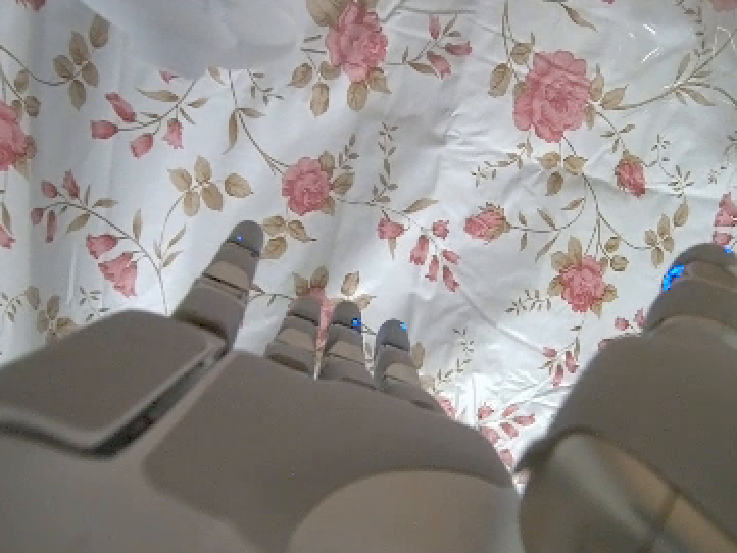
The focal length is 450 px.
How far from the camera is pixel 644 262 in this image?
0.481 metres

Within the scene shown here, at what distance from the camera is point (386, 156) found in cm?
42.5

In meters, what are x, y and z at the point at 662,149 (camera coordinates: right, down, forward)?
(0.315, -0.125, 0.462)

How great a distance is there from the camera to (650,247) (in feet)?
1.576

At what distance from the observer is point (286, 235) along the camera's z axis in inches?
17.47

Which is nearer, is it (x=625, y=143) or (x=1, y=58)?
(x=1, y=58)

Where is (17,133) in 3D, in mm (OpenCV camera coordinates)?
(-297, -112, 411)

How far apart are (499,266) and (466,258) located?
0.114ft

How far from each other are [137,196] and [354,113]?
0.662ft

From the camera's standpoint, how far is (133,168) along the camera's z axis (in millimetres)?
405

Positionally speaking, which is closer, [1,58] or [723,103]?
[1,58]

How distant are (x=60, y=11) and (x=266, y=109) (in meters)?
0.167

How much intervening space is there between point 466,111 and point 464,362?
228 mm

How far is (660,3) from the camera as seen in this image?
429mm

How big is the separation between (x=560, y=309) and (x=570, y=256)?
53mm

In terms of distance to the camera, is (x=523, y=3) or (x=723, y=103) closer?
(x=523, y=3)

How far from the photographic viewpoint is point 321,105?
420mm

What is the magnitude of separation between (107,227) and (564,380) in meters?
0.469

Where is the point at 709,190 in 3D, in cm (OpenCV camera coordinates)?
(37.8, -8.8, 47.5)

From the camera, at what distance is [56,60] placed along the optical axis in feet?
1.284

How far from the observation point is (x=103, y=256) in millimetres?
418
